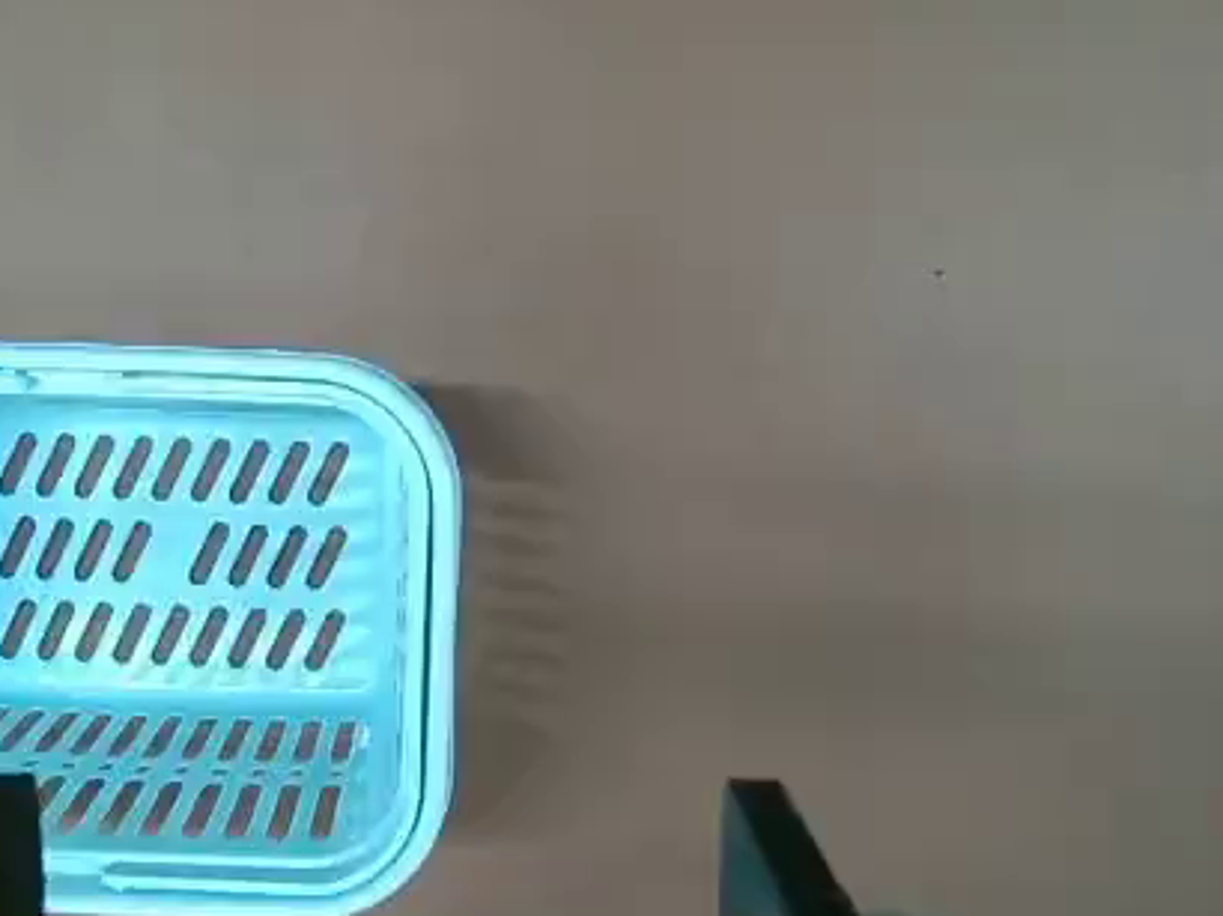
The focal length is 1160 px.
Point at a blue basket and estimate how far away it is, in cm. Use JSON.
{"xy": [150, 583], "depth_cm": 65.0}
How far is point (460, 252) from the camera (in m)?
0.64
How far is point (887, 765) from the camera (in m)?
0.65
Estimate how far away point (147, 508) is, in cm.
64.6
